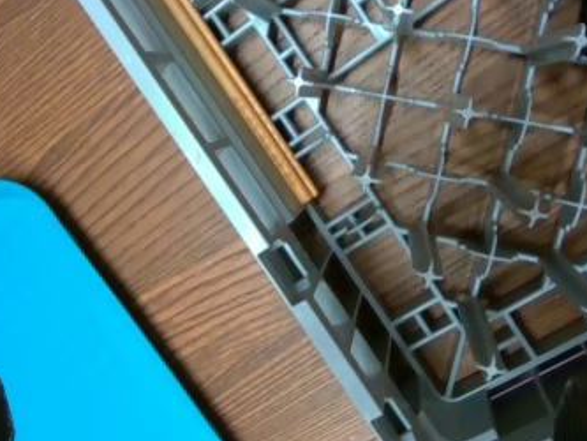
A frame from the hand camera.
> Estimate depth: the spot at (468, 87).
32.5 centimetres.
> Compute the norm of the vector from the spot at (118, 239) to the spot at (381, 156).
My estimate is 18.6 centimetres.
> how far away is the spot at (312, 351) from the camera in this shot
Approximately 38.3 centimetres.
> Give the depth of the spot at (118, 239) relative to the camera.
Estimated at 39.0 centimetres.
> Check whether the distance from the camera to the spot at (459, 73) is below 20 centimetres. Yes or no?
No.
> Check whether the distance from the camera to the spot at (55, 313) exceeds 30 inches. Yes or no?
No.
